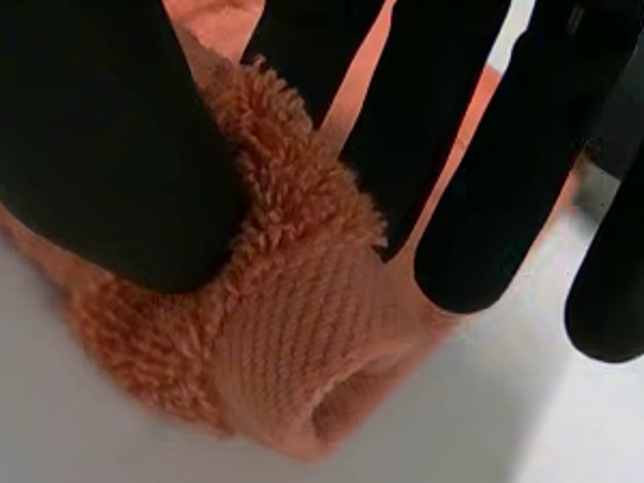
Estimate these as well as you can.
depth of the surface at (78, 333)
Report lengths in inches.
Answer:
5.1 inches.
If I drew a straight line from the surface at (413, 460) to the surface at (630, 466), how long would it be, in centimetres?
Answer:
6.0 centimetres.
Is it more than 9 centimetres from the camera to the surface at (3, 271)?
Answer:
Yes.
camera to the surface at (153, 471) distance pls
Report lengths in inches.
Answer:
4.8 inches.
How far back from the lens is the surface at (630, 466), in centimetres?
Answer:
17.9 centimetres.
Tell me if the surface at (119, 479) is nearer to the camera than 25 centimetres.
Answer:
Yes.
